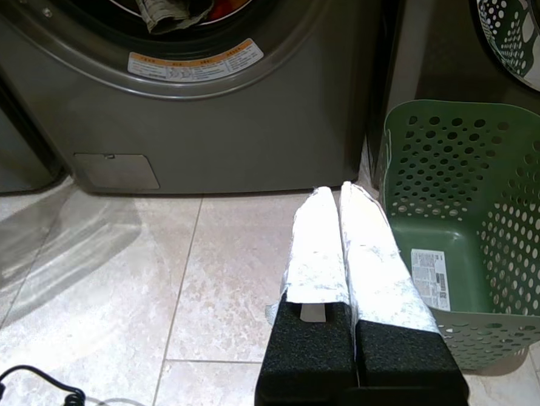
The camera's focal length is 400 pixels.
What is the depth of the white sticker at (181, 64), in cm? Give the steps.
True size ≈ 24.2 cm
Edges: (128, 71), (263, 55)
Size in the image = √((263 − 128)² + (71 − 55)²) = 136 px
Depth = focal length × true size / size in the image = 400 × 24.2 / 136 = 71.2 cm
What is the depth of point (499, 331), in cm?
48.4
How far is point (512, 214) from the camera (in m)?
0.709
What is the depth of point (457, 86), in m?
0.694
